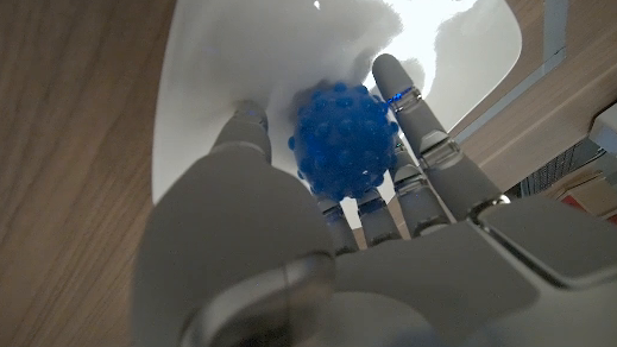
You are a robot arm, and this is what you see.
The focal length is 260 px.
[request] what depth is pixel (38, 122) at
In mm, please. Leave out the unit.
[reply] 128
[request] what depth is the blue bumpy stress ball @ (342, 143) at
In mm, please. Leave out the unit.
[reply] 123
[request] what depth is the white paper plate @ (435, 6) at
In mm, please. Leave out the unit.
[reply] 150
[request] what depth is pixel (120, 106) at
In mm, please. Leave out the unit.
[reply] 135
[request] what depth is pixel (142, 84) at
In mm, please. Leave out the unit.
[reply] 132
[request] what depth is pixel (402, 62) at
In mm, please. Leave out the unit.
[reply] 167
[request] How far does pixel (373, 25) lie from the point of view of this shot? In mm, please. Leave out the unit.
[reply] 145
